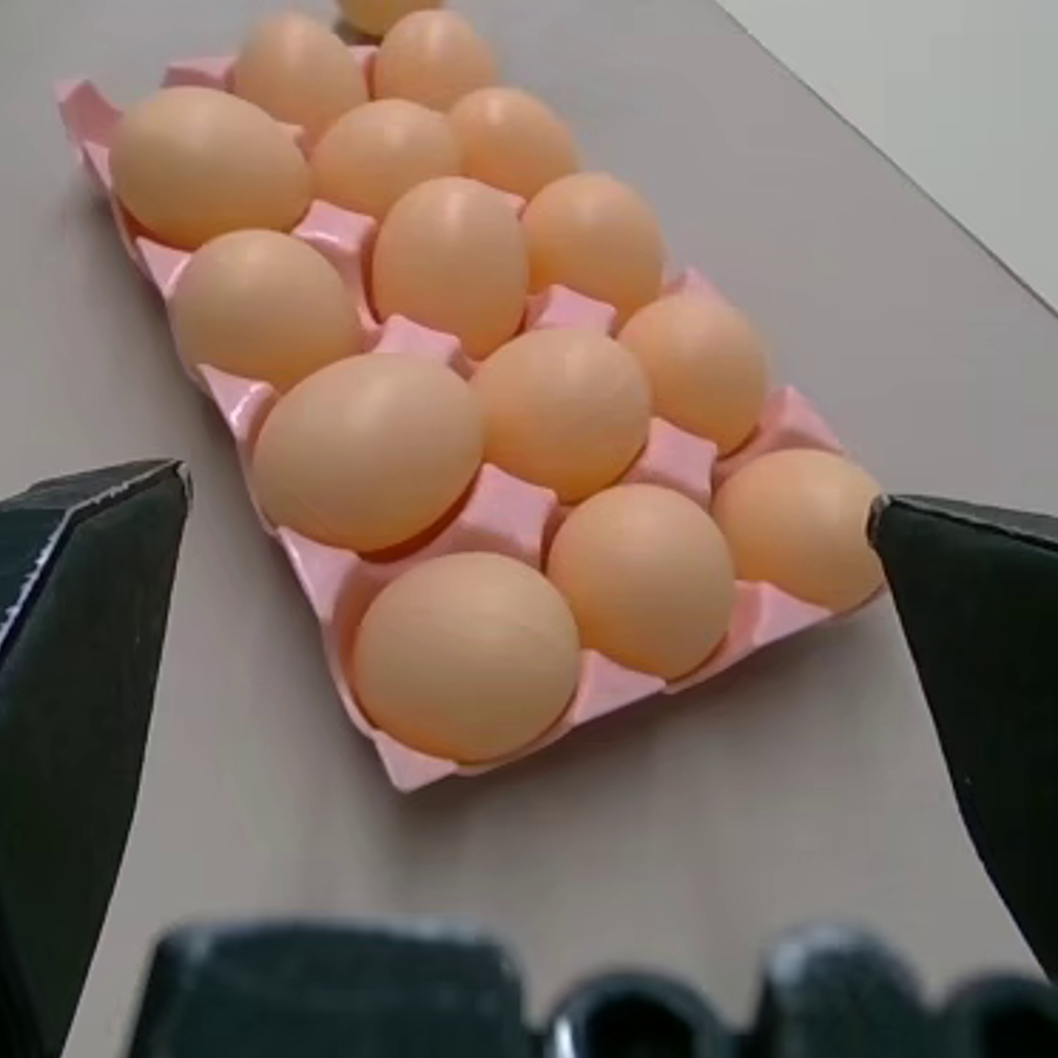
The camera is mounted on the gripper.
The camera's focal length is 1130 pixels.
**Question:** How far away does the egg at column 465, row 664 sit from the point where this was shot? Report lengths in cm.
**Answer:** Close to 19.9 centimetres.

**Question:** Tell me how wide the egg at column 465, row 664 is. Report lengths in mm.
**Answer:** Probably around 42 millimetres.

